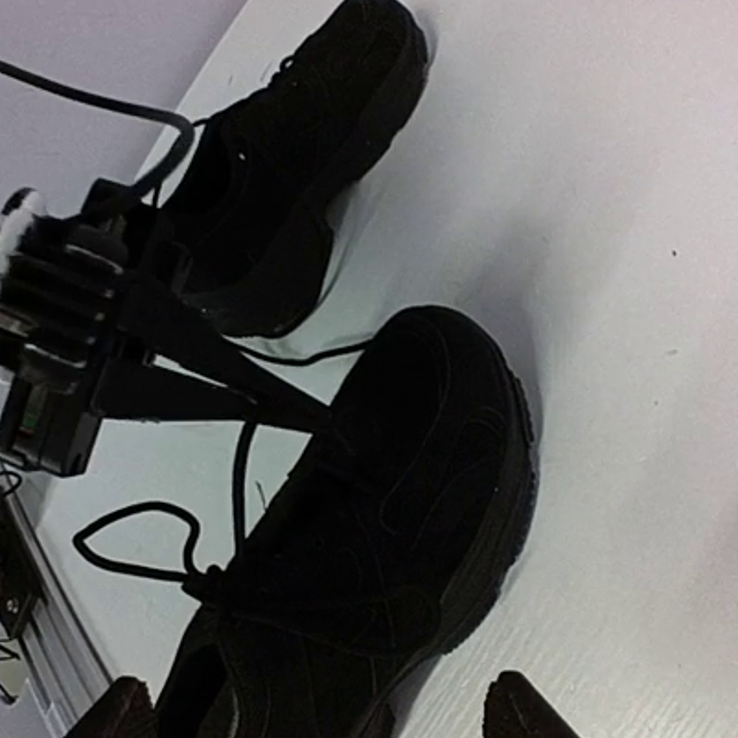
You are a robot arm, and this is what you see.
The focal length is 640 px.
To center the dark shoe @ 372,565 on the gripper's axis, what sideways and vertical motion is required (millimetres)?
Right by 19 mm; down by 88 mm
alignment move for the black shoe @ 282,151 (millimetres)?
Left by 25 mm; up by 49 mm
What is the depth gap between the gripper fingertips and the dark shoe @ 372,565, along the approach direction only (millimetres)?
Roughly 127 mm
